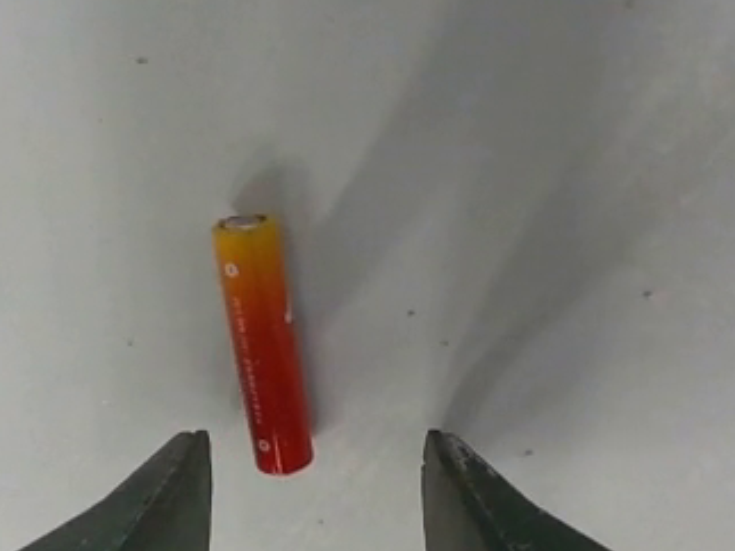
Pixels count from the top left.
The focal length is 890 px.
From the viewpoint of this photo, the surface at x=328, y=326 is 147 mm away.
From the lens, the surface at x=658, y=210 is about 133 mm away.
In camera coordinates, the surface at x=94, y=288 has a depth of 150 mm.
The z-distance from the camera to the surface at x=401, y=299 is 143 mm.
